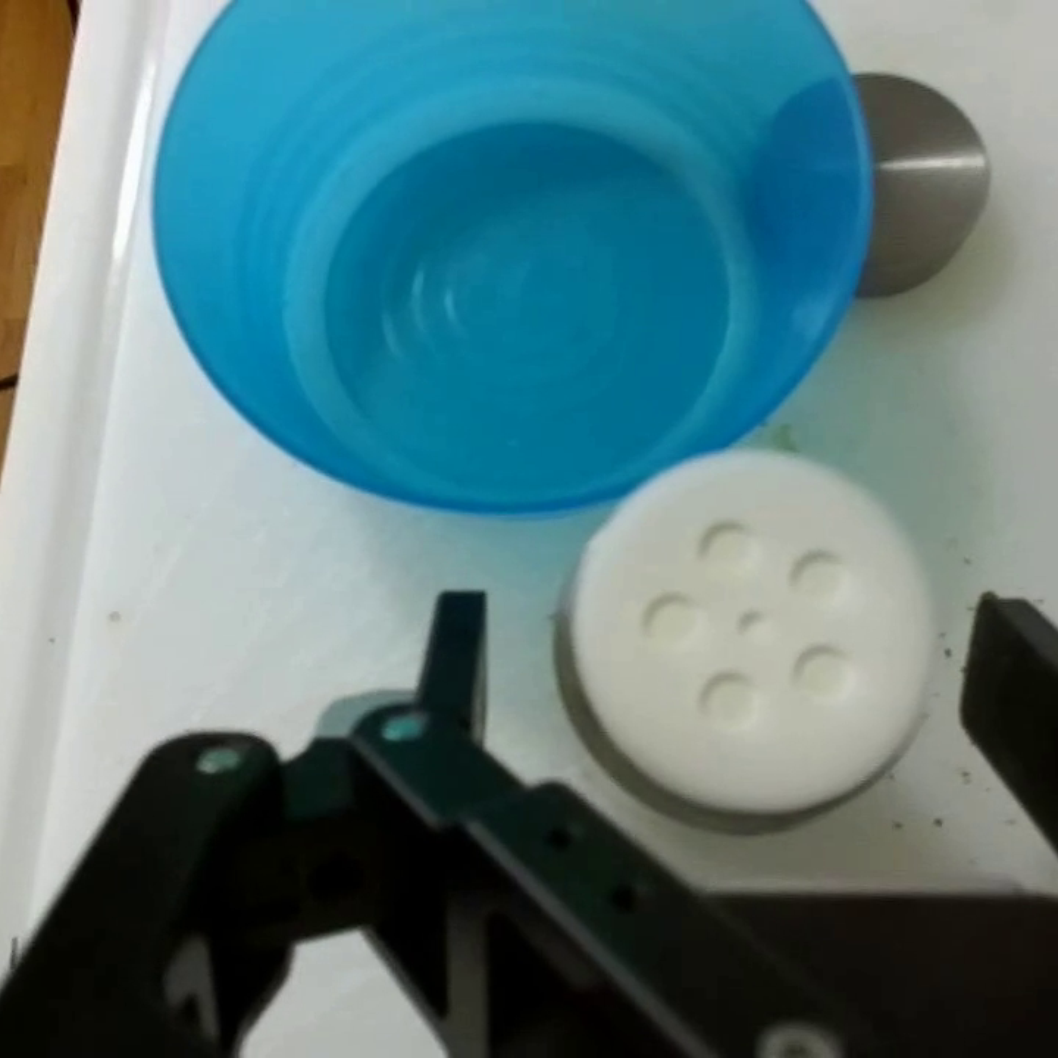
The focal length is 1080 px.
<question>Mirror this picture across its vertical midline: is the bowl seen at (240, 281) now right or left of centre?</question>
<answer>right</answer>
<question>If every pixel's x were replaced by width minus x, which side would the bottle seen at (753, 632) land on, right or left?</question>
<answer>left</answer>
<question>Would the bowl seen at (240, 281) mostly fit inside a crop of the image's left half?</question>
<answer>yes</answer>
